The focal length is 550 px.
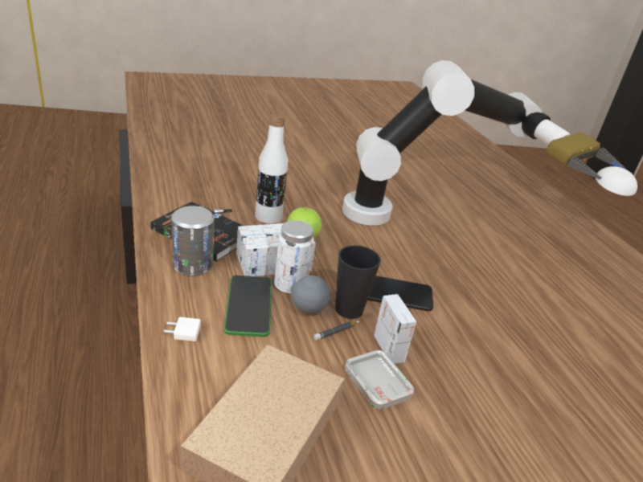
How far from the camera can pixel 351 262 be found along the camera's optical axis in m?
0.965

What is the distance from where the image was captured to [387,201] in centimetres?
128.0

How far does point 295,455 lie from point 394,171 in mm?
683

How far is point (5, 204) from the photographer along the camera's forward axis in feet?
7.870

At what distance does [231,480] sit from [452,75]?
2.694ft

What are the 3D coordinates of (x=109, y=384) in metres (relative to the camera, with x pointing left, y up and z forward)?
(0.633, -0.429, 1.653)

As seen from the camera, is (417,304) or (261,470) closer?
(261,470)

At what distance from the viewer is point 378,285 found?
1043 mm

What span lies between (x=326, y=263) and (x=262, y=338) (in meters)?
0.257

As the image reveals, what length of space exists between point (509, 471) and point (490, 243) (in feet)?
1.974

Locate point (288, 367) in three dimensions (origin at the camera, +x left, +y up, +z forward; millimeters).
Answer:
(47, -179, 782)

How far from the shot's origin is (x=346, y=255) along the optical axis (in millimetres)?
953

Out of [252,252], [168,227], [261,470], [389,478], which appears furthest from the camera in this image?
[168,227]

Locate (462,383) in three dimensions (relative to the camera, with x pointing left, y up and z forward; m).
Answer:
(-0.221, -0.224, 0.867)

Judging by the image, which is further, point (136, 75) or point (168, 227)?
point (136, 75)

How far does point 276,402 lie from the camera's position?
72.6cm

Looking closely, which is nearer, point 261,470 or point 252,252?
point 261,470

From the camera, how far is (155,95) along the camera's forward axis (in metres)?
1.772

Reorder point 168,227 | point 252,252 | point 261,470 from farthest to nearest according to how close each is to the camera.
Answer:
point 168,227 → point 252,252 → point 261,470

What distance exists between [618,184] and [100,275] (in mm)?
1733

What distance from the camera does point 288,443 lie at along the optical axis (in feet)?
2.219

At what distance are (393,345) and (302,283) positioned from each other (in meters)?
0.183

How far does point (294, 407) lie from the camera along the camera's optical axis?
0.723 m
